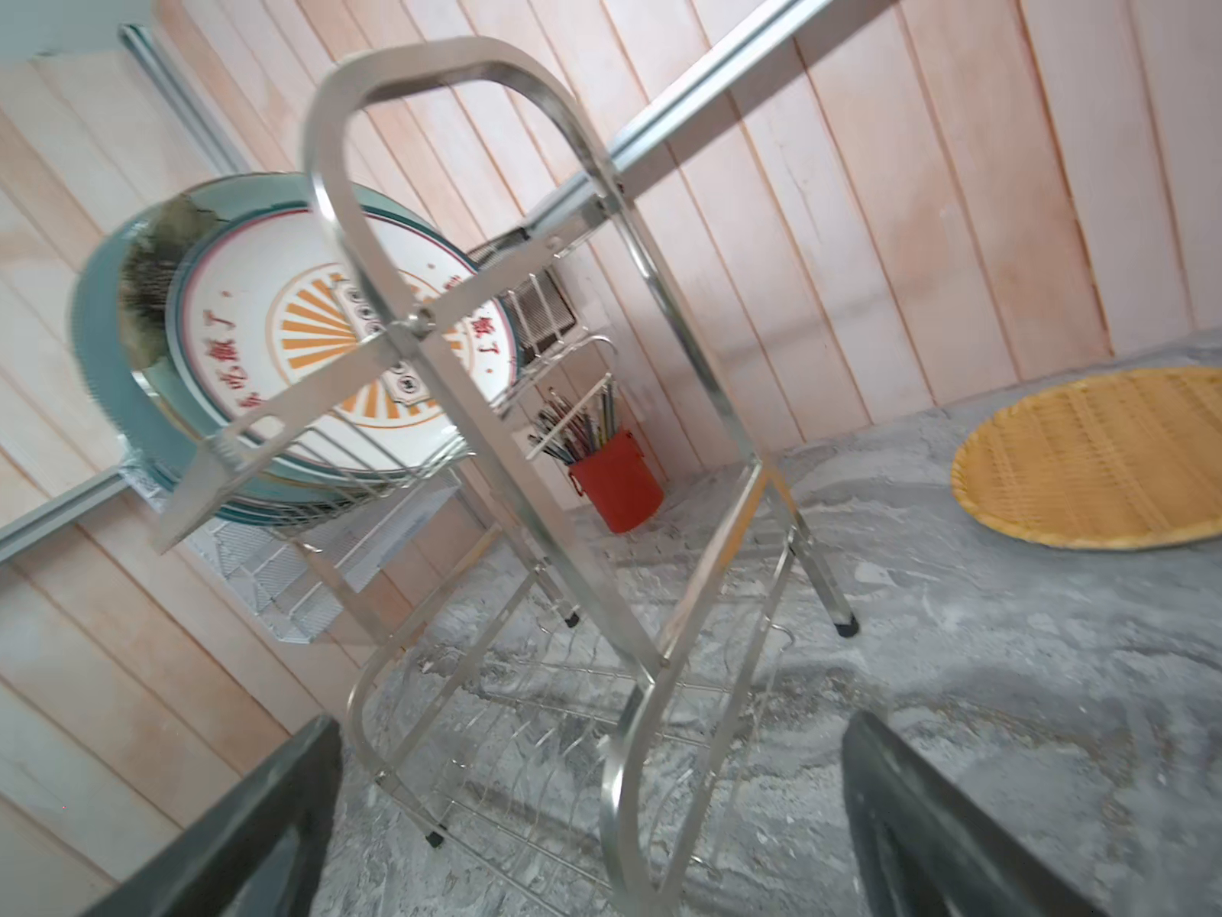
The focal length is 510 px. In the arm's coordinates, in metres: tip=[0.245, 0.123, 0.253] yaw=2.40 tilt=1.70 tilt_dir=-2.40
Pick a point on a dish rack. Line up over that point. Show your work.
Dish rack: pixel (556, 720)
Where the gripper would land: below the image
Error right in the image ≈ -0.185 m
Error up in the image ≈ 0.313 m
Image right, in the arm's axes = (cos(yaw), sin(yaw)) = (cos(2.40), sin(2.40)) = (-0.737, 0.675)
Image up, in the arm's axes = (-sin(yaw), cos(yaw)) = (-0.675, -0.737)
Move = error right * image right + error up * image up = -0.185 * (-0.737, 0.675) + 0.313 * (-0.675, -0.737) = (-0.075, -0.356) m
New position = tip + move = (0.245, 0.123) + (-0.075, -0.356) = (0.170, -0.233) m
Length of the move = sqrt((-0.075)^2 + (-0.356)^2) = 0.364 m
Lined up to begin with (within 0.02 m)? 0.364 >= 0.02, so no
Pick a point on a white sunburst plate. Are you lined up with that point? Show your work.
White sunburst plate: pixel (265, 291)
Where the gripper would land: below the image
Error right in the image ≈ -0.112 m
Error up in the image ≈ 0.228 m
Image right, in the arm's axes = (cos(yaw), sin(yaw)) = (cos(2.40), sin(2.40)) = (-0.737, 0.675)
Image up, in the arm's axes = (-sin(yaw), cos(yaw)) = (-0.675, -0.737)
Move = error right * image right + error up * image up = -0.112 * (-0.737, 0.675) + 0.228 * (-0.675, -0.737) = (-0.071, -0.244) m
New position = tip + move = (0.245, 0.123) + (-0.071, -0.244) = (0.174, -0.121) m
Length of the move = sqrt((-0.071)^2 + (-0.244)^2) = 0.254 m
Lined up (within 0.02 m)? 0.254 >= 0.02, so no
